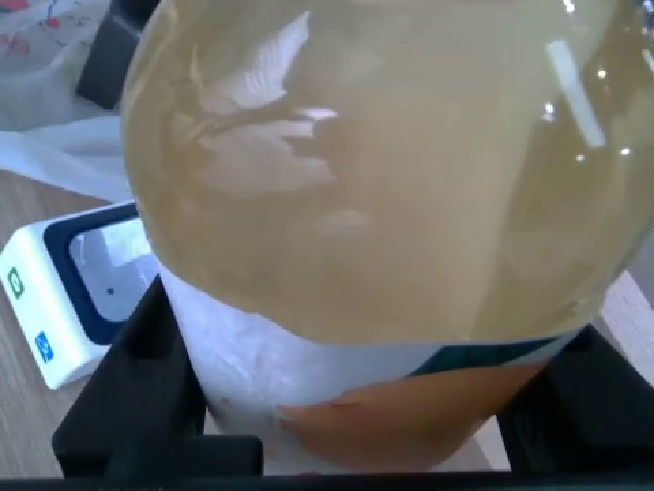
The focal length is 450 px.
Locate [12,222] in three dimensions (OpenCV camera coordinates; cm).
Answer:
(-22.4, -1.6, 30.1)

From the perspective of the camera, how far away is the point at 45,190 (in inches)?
12.80

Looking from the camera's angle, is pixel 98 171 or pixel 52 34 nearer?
pixel 98 171

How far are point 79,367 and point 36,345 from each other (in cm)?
4.5

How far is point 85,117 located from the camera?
1.249 feet

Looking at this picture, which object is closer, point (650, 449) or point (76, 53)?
point (650, 449)

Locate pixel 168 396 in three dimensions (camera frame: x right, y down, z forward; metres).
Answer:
(-0.025, 0.024, 0.069)

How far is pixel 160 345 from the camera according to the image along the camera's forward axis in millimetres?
81

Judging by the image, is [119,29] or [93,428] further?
[119,29]

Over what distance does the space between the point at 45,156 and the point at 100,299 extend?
110mm

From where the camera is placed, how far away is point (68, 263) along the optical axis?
25.9 cm

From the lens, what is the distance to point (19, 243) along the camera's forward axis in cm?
25.5

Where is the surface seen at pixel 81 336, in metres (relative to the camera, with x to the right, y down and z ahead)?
(-0.141, 0.052, 0.246)

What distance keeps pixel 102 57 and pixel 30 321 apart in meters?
0.230

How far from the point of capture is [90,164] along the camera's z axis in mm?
316

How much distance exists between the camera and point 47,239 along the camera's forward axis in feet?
0.844

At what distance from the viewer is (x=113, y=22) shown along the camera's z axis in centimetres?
34.2

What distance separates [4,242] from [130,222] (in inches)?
3.65

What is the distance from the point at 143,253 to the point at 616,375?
27.1 cm

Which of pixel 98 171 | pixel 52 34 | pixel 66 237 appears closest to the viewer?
pixel 66 237

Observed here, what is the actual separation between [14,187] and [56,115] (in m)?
0.086

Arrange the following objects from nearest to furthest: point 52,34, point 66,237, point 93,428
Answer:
point 93,428, point 66,237, point 52,34

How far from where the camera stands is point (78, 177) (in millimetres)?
302
